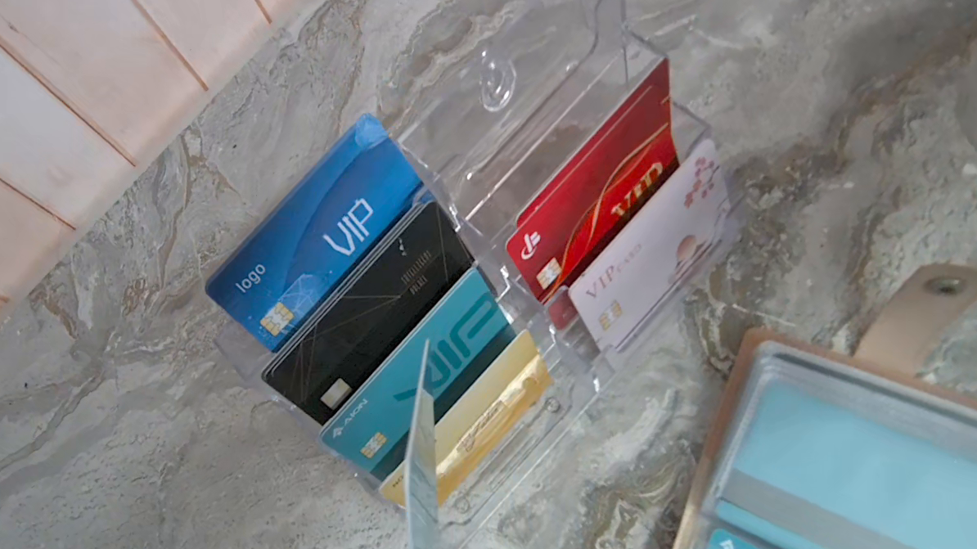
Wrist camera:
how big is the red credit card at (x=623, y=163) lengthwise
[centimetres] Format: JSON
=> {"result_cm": 8.9}
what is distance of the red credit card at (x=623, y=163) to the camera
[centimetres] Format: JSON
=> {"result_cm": 22.8}
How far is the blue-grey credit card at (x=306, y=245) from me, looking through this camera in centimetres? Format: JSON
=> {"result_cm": 20.7}
